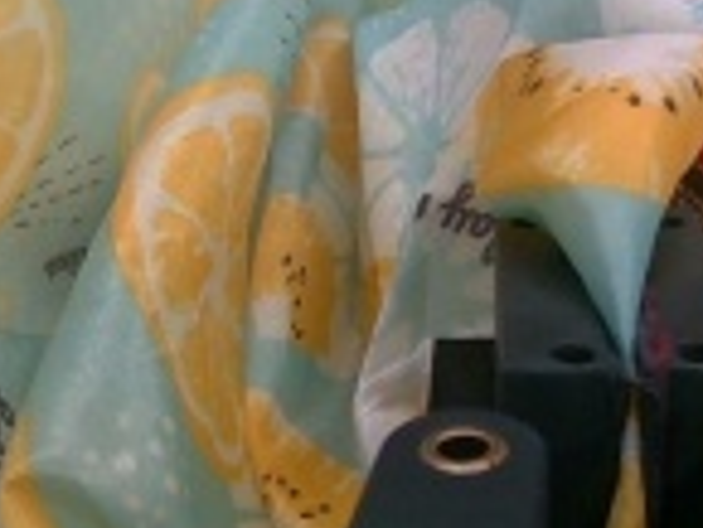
further back: pixel x=700, y=167 or pixel x=690, y=452: pixel x=700, y=167
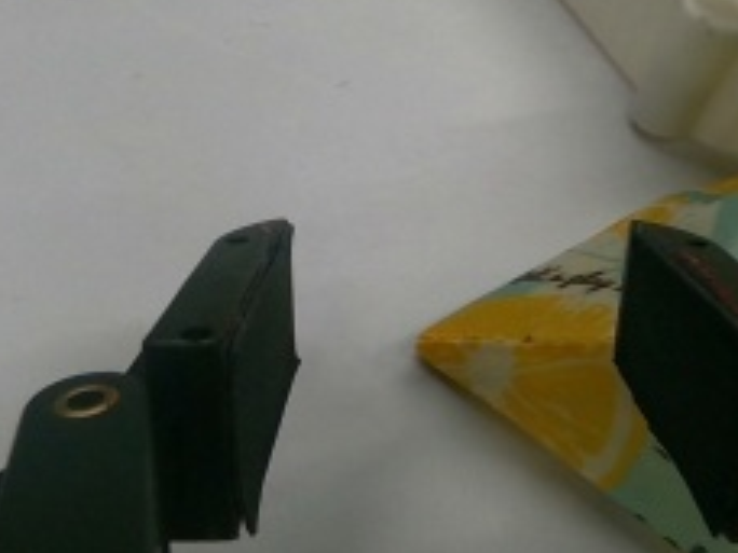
further back: the cloth at pixel x=532, y=373 or pixel x=571, y=114: pixel x=571, y=114
